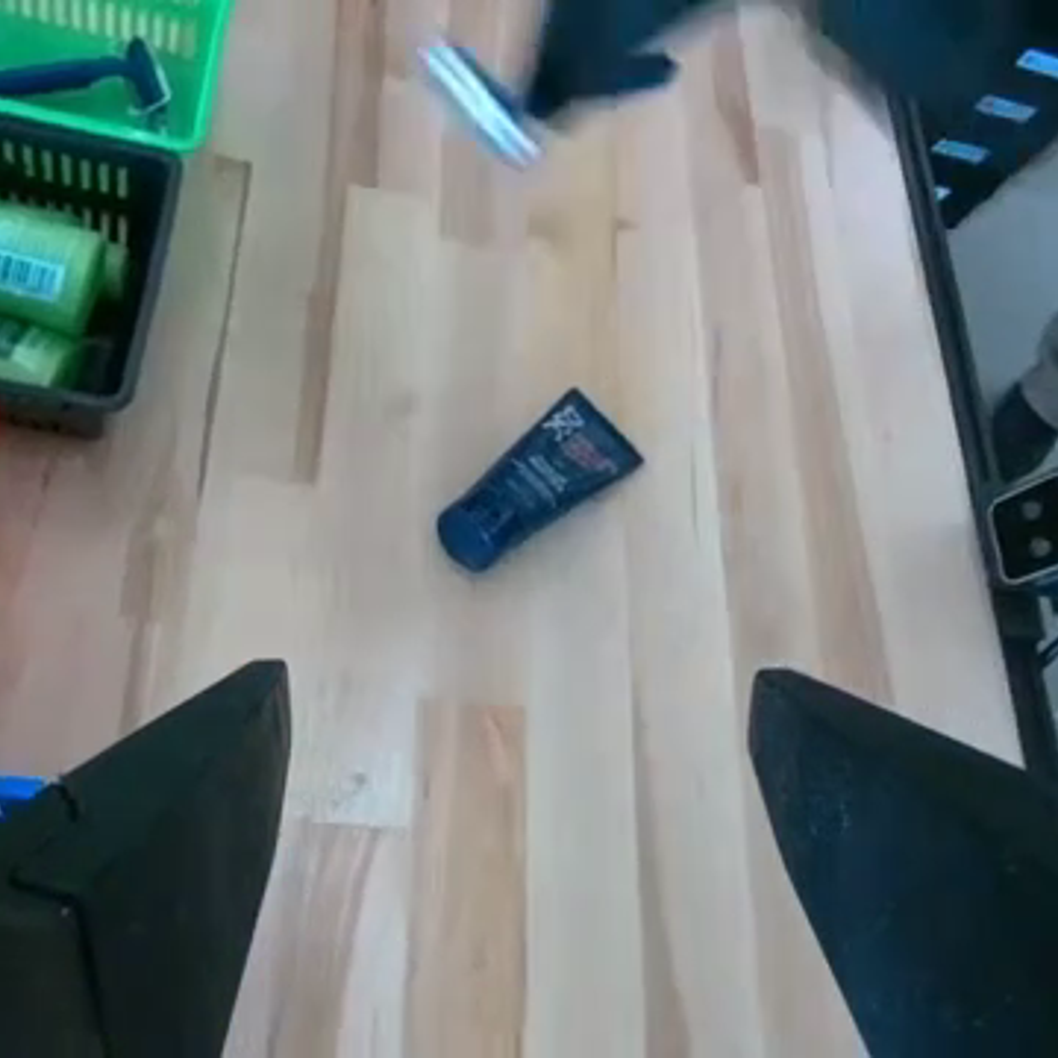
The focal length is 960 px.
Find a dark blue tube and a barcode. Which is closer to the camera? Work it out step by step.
Dark blue tube: pixel (568, 456), depth ≈ 39.1 cm
Barcode: pixel (22, 274), depth ≈ 32.1 cm
Comparison: 32.1 < 39.1
Answer: barcode
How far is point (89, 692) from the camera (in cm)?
32.0
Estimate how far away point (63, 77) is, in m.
0.40
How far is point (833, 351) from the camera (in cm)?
46.8
